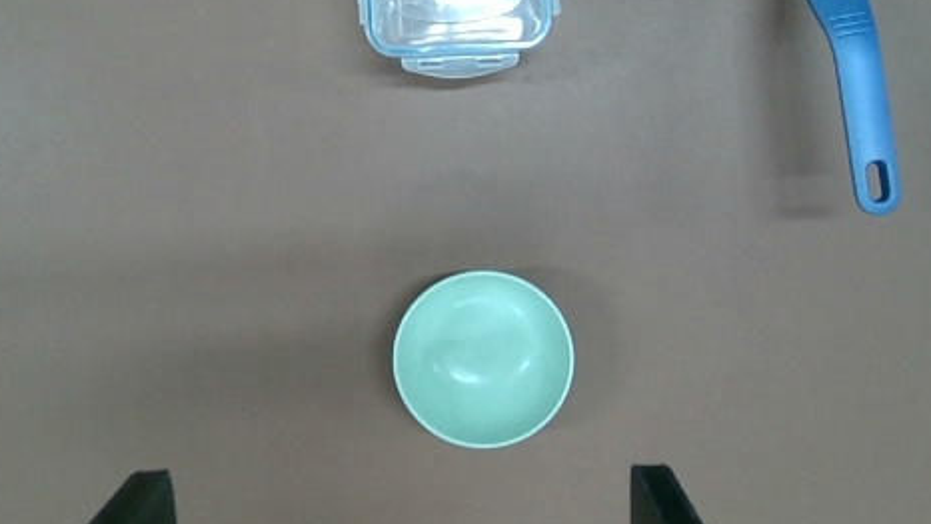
To grab the blue handle, should the gripper move toward the left or right side of the image? right
Which side of the image, left or right, is nearer to the blue handle? right
